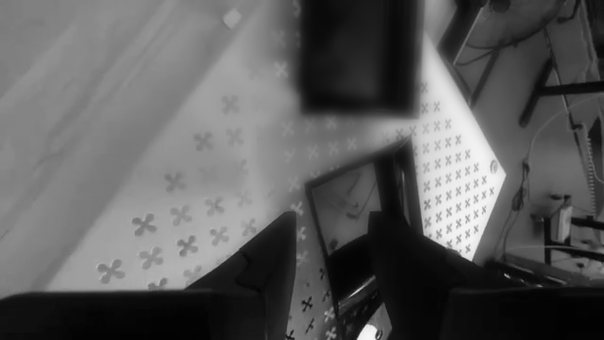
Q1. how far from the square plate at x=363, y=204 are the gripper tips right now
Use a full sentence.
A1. Measured at the fingertips, my distance to the square plate at x=363, y=204 is 3.9 cm.

